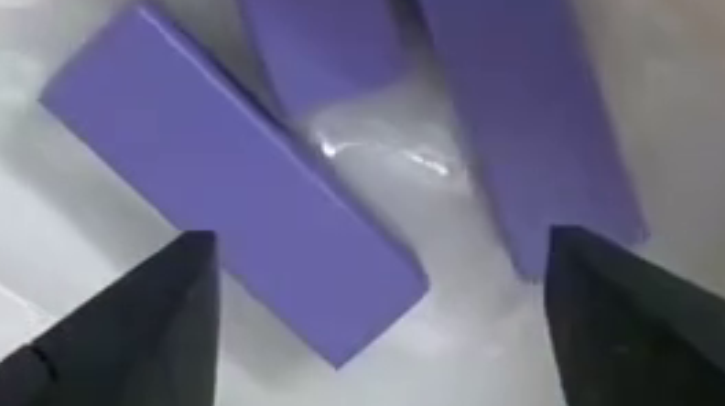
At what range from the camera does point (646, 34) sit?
176 mm

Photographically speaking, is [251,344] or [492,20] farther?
[251,344]

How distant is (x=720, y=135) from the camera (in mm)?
187

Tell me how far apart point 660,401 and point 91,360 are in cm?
4.9

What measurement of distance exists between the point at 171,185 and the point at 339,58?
38 mm

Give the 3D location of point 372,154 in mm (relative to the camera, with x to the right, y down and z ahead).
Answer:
(2, -10, 183)

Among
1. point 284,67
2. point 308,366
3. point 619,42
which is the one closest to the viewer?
point 284,67

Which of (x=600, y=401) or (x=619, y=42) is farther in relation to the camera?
(x=619, y=42)

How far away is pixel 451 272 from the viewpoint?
0.641 ft

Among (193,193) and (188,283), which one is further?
(193,193)

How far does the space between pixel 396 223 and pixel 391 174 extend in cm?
1.1

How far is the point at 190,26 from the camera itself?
0.166 meters

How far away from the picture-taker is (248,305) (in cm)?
19.1

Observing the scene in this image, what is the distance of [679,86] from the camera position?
182mm

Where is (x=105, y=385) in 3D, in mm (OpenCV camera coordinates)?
(-20, 14, 68)

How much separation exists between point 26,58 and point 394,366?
0.333 ft

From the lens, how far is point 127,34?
0.489ft

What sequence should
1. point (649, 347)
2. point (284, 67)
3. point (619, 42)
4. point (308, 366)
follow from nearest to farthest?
point (649, 347) → point (284, 67) → point (619, 42) → point (308, 366)

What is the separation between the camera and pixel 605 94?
0.595 ft

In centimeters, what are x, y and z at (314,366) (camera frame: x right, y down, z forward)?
(-1.1, 3.5, 19.8)

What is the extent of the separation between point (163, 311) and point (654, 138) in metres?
0.132

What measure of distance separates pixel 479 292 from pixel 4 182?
0.102 meters

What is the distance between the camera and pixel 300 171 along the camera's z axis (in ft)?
0.527
